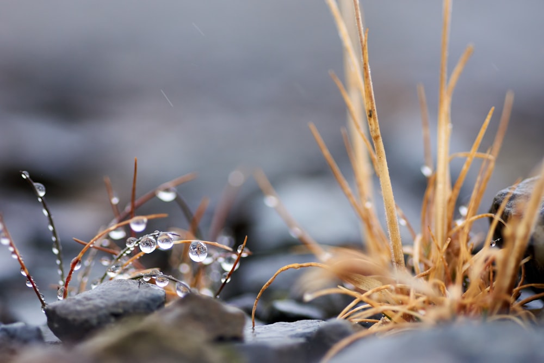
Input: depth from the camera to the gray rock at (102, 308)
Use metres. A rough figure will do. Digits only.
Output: 0.11
